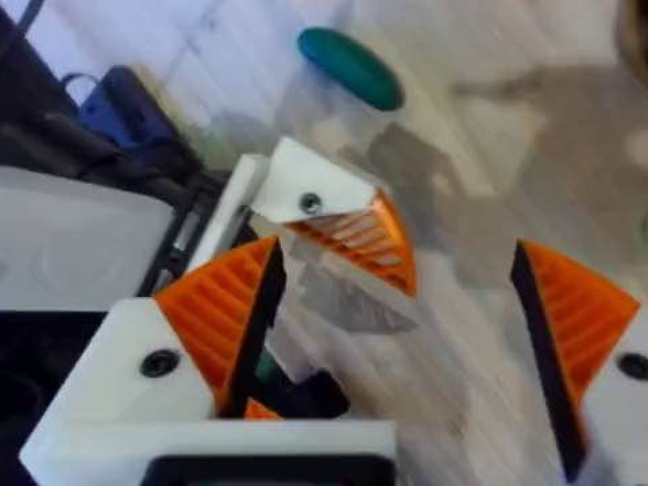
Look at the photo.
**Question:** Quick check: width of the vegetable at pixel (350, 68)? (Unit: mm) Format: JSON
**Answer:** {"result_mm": 33}

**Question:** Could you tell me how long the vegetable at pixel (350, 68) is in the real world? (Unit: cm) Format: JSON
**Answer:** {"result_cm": 9.1}

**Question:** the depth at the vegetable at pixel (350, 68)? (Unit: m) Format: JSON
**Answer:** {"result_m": 0.356}

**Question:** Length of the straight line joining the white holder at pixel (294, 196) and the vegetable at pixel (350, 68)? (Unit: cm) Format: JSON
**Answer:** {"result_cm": 15.8}

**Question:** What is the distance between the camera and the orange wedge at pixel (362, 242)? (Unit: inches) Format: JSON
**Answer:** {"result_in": 10.0}

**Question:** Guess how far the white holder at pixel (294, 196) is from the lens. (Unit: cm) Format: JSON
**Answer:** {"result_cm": 23.7}

